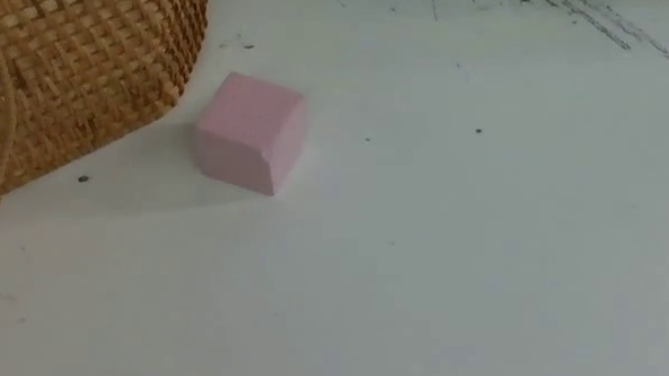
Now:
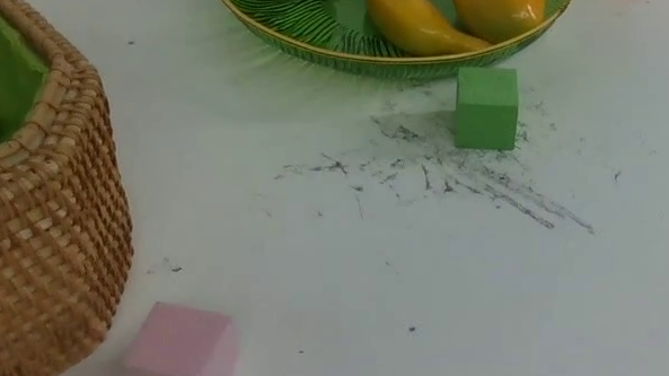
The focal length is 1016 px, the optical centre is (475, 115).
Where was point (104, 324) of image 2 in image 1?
[176, 89]
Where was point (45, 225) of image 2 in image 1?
out of view
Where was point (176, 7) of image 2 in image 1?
out of view
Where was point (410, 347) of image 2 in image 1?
[474, 147]
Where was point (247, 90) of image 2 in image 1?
out of view
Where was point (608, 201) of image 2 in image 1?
out of view
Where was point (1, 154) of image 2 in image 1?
out of view
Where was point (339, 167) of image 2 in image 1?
out of view
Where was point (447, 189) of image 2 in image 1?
out of view
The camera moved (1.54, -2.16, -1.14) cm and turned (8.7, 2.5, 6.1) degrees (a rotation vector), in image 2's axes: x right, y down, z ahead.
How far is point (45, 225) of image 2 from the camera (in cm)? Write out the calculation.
Same point in image 1: out of view, so can't triangulate
Estimated depth ~ 40.8 cm
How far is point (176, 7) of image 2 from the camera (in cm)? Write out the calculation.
Same point in image 1: out of view, so can't triangulate
Estimated depth ~ 67.6 cm
